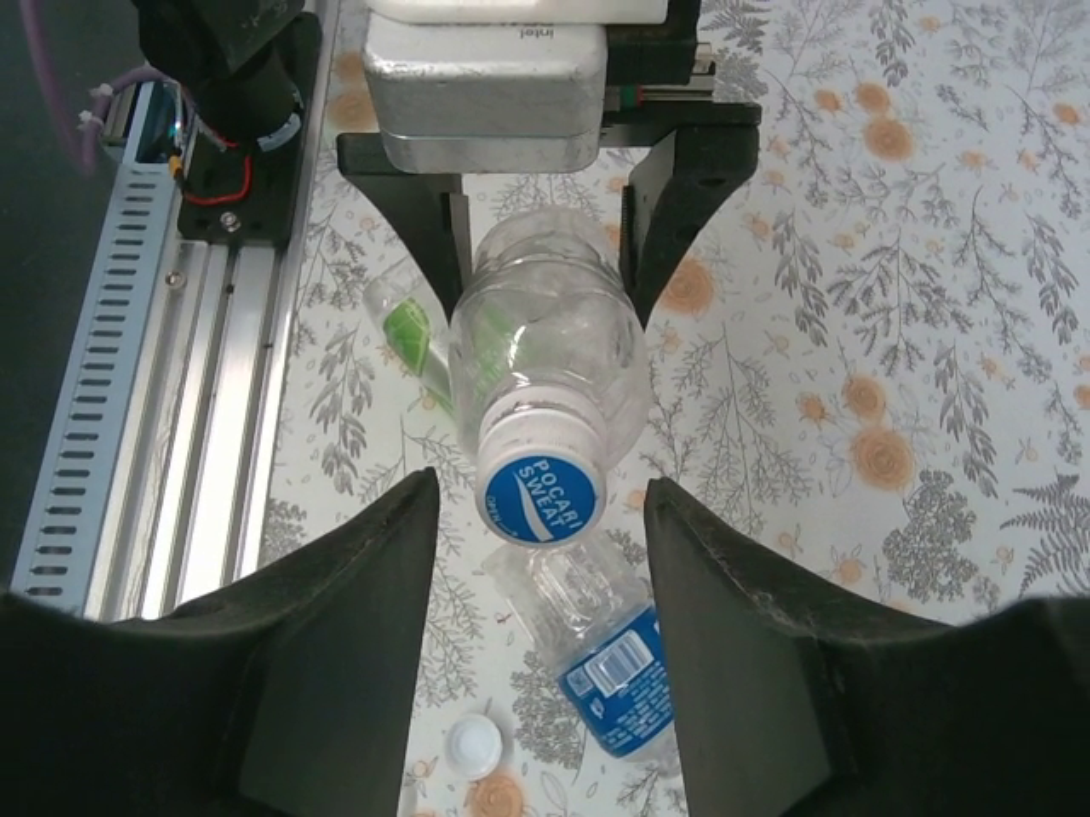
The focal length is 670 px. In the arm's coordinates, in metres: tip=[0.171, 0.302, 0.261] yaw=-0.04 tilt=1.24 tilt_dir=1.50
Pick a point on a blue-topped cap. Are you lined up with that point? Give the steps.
Blue-topped cap: at (542, 494)
Spot straight below the gripper: (540, 491)
Error right in the image ~ 0.000 m
Error up in the image ~ -0.001 m
Image right, in the arm's axes = (cos(yaw), sin(yaw)) = (cos(-0.04), sin(-0.04)) = (0.999, -0.040)
Image up, in the arm's axes = (-sin(yaw), cos(yaw)) = (0.040, 0.999)
Move = error right * image right + error up * image up = 0.000 * (0.999, -0.040) + (-0.001) * (0.040, 0.999) = (0.000, -0.001) m
New position = tip + move = (0.171, 0.302) + (0.000, -0.001) = (0.171, 0.301) m
Length of the move = sqrt(0.000**2 + (-0.001)**2) = 0.001 m
Lined up (within 0.02 m)? 0.001 < 0.02, so yes
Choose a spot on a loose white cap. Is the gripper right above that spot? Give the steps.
Loose white cap: at (472, 744)
Spot straight below the gripper: (540, 491)
Error right in the image ~ -0.012 m
Error up in the image ~ -0.078 m
Image right, in the arm's axes = (cos(yaw), sin(yaw)) = (cos(-0.04), sin(-0.04)) = (0.999, -0.040)
Image up, in the arm's axes = (-sin(yaw), cos(yaw)) = (0.040, 0.999)
Move = error right * image right + error up * image up = -0.012 * (0.999, -0.040) + (-0.078) * (0.040, 0.999) = (-0.015, -0.077) m
New position = tip + move = (0.171, 0.302) + (-0.015, -0.077) = (0.156, 0.225) m
Length of the move = sqrt((-0.015)**2 + (-0.077)**2) = 0.078 m
Lined up (within 0.02 m)? 0.078 >= 0.02, so no
